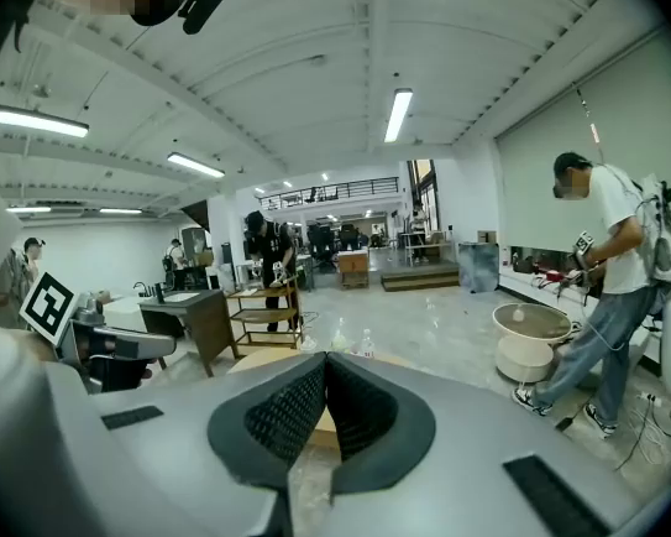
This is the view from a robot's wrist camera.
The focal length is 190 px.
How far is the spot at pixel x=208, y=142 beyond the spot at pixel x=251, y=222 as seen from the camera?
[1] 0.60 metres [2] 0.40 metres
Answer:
1
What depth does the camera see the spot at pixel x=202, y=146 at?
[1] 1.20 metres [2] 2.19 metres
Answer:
2
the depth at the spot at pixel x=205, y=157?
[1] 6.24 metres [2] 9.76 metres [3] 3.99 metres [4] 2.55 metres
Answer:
4
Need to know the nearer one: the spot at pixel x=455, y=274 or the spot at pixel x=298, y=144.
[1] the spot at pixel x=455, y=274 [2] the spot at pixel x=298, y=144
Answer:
2
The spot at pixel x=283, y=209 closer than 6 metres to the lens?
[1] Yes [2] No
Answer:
1
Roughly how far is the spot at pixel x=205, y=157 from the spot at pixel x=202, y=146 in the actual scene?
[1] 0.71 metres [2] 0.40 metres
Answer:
2
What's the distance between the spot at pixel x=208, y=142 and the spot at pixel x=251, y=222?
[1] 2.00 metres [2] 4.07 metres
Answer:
1
